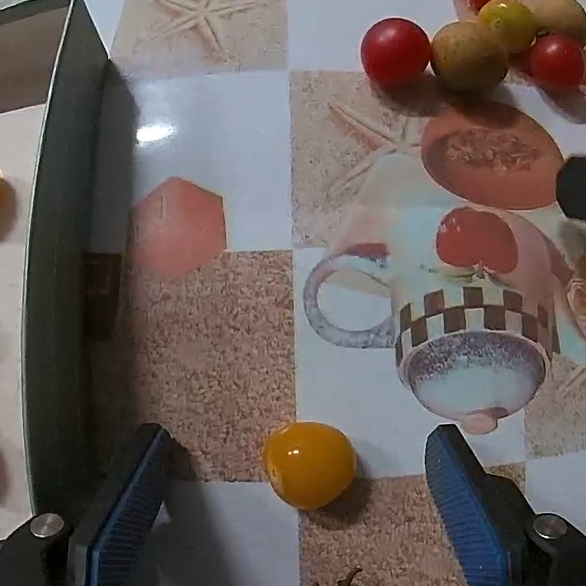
If this image were projected onto a thin screen and watched from in front of the screen, would the red tomato located at (396, 49) appear to the left or right of the yellow cherry tomato located at (307, 457)?
a. left
b. right
b
From the camera's angle, does the yellow cherry tomato located at (307, 457) head right if it's pushed at the red tomato located at (396, 49)?
a. no
b. yes
b
